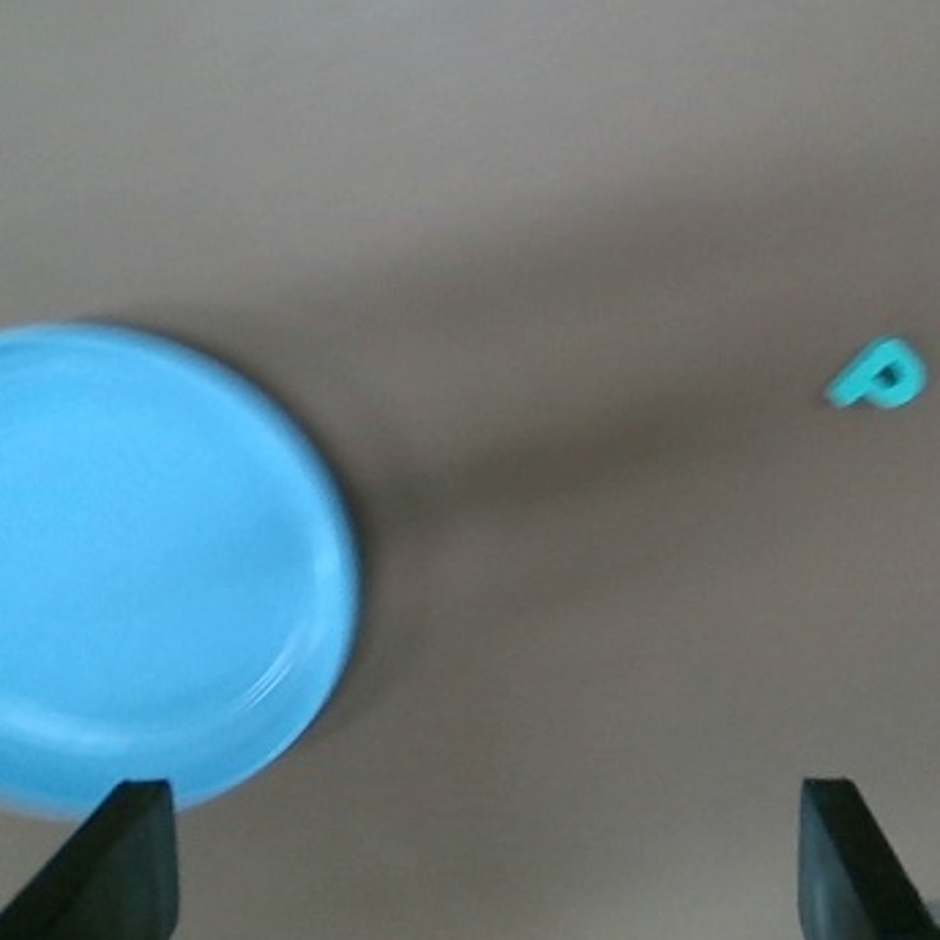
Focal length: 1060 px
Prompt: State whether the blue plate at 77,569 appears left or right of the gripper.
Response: left

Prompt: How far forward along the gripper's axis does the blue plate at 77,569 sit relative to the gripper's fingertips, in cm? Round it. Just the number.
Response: 24

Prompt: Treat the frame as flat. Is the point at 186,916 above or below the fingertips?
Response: below

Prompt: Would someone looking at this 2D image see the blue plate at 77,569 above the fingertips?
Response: yes

